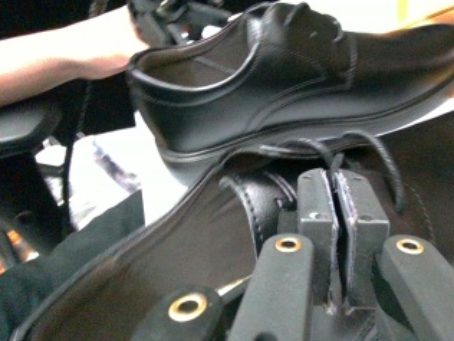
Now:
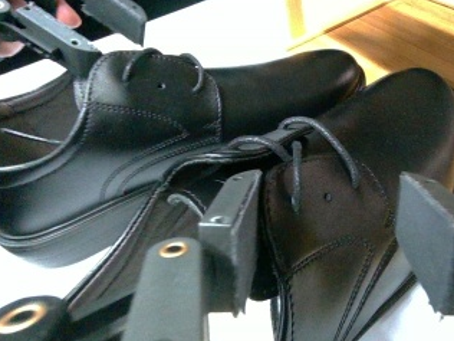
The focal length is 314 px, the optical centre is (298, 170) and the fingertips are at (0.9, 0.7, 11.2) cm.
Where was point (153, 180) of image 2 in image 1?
[286, 121]
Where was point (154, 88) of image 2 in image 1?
[306, 35]
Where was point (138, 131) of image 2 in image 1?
[290, 69]
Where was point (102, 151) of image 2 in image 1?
[260, 83]
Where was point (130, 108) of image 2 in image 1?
[287, 48]
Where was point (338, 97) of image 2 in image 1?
[448, 68]
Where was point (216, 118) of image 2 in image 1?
[348, 67]
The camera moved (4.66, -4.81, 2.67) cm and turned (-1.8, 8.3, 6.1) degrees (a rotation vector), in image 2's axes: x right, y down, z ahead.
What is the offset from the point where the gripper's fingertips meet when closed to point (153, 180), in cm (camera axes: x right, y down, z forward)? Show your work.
Match in image 1: (286, 121)
Lens distortion: small
Corrected for the turn = (286, 121) rotated by (1.8, -8.3, -6.1) degrees = (234, 114)
Parallax in x = 234 - 153 = 81 px
Pixels from centre = 234 - 298 = -64 px
Depth = (focal length · move right - pixels from centre · move ahead) / parallax = (314 · 4.66 - (-64) · 2.67) / 81 = (1463.24 - (-170.88)) / 81 = 1634.12 / 81 = 20.2 cm
Right of the camera = (x - centre x) · depth / focal length = (153 - 298) · 20.2 / 314 = -9.3 cm
Down from the camera = (y - centre y) · depth / focal length = (180 - 170) · 20.2 / 314 = 0.6 cm
From the fingertips = (right, down, depth) - fingertips = (-9.3, 0.6, 20.2) - (0.9, 0.7, 11.2) = (-10.2, -0.1, 9.0) cm
Between the fingers? no
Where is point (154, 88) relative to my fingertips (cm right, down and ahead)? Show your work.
Match in image 1: (306, 35)
Lens distortion: small
Corrected for the turn = (306, 35) rotated by (1.8, -8.3, -6.1) degrees = (245, 24)
Parallax in x = 245 - 154 = 91 px
Pixels from centre = 245 - 298 = -53 px
Depth = (focal length · move right - pixels from centre · move ahead) / parallax = (314 · 4.66 - (-53) · 2.67) / 91 = (1463.24 - (-141.51)) / 91 = 1604.75 / 91 = 17.6 cm
Right of the camera = (x - centre x) · depth / focal length = (154 - 298) · 17.6 / 314 = -8.1 cm
Down from the camera = (y - centre y) · depth / focal length = (88 - 170) · 17.6 / 314 = -4.6 cm
From the fingertips = (right, down, depth) - fingertips = (-8.1, -4.6, 17.6) - (0.9, 0.7, 11.2) = (-9.0, -5.3, 6.4) cm
Between the fingers? no
